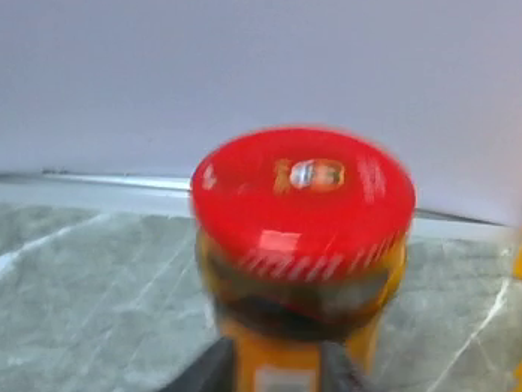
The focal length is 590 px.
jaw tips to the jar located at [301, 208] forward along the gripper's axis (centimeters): 3.5
